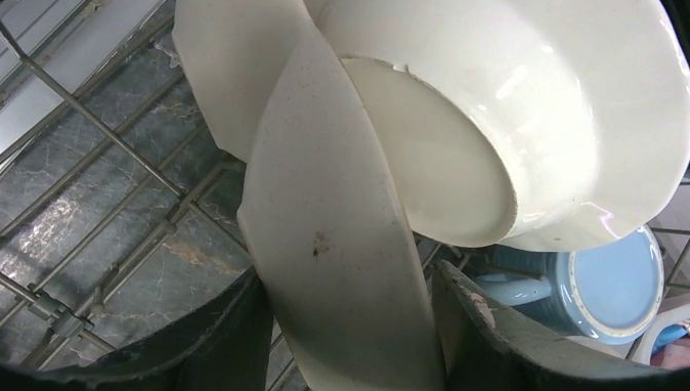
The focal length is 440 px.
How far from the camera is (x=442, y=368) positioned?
11.6 cm

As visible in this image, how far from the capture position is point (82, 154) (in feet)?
0.88

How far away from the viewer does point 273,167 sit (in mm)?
118

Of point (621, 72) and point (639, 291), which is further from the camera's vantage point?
point (639, 291)

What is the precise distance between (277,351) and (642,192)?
0.832 ft

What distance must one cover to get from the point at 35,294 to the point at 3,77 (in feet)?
0.40

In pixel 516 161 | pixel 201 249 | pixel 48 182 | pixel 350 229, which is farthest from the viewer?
pixel 201 249

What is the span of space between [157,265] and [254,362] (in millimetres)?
199

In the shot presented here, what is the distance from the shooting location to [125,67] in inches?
10.94

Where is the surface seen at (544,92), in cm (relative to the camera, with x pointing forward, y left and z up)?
(15.5, -7.1, 3.6)

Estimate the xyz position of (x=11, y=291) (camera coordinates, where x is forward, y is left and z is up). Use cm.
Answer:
(24.8, 18.5, -5.3)

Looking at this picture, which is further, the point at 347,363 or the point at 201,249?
the point at 201,249

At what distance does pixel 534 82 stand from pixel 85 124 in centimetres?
24.8

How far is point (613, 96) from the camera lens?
15.0cm

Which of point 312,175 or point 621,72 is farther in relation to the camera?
point 621,72

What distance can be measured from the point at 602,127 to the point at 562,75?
1.02 inches

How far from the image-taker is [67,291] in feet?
0.86

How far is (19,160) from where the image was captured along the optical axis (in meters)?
0.25

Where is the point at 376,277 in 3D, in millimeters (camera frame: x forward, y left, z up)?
(110, -8, -21)

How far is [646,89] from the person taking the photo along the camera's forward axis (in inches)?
5.66

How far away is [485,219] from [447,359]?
94 millimetres

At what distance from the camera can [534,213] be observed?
7.35 inches

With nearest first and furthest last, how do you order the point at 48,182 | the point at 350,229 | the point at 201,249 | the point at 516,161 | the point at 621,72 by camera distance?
the point at 350,229 < the point at 621,72 < the point at 516,161 < the point at 48,182 < the point at 201,249
